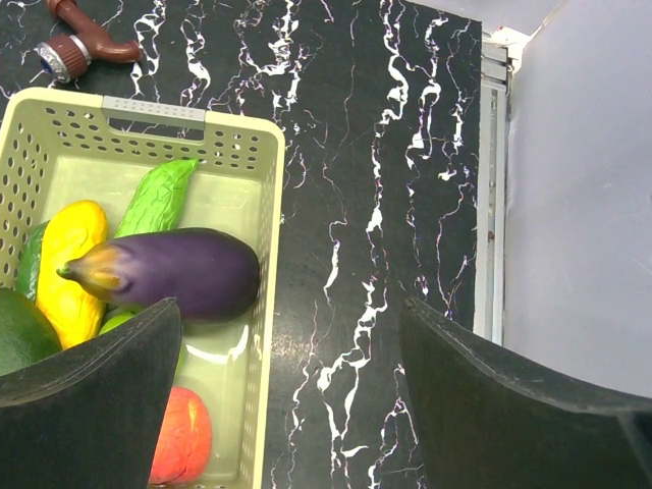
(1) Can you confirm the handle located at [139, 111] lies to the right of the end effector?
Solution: No
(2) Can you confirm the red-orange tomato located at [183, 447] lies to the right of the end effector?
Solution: No
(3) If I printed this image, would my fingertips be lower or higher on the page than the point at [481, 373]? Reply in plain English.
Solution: In the image, the fingertips appear higher than the point at [481, 373].
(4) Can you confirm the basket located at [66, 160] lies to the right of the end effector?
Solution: No
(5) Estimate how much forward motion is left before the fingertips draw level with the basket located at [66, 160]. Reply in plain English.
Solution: Along where the gripper points, the separation between its tips and the basket located at [66, 160] is 9.5 in.
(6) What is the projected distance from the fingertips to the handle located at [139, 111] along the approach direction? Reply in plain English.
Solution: Ignoring sideways offset, the handle located at [139, 111] is ahead of the fingertips along the approach axis by 8.7 in.
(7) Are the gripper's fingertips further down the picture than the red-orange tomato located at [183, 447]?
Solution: No.
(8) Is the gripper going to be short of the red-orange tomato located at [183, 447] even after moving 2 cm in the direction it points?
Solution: No
